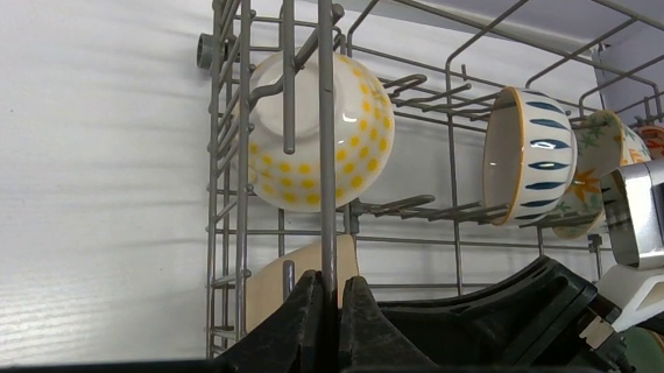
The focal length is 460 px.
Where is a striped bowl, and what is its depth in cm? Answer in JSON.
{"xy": [531, 145], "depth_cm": 30.2}
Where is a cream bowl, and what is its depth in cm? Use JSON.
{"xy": [285, 180], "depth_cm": 27.3}
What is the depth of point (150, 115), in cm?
34.2
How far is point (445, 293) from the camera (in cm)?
41.8
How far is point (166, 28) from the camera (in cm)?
35.8
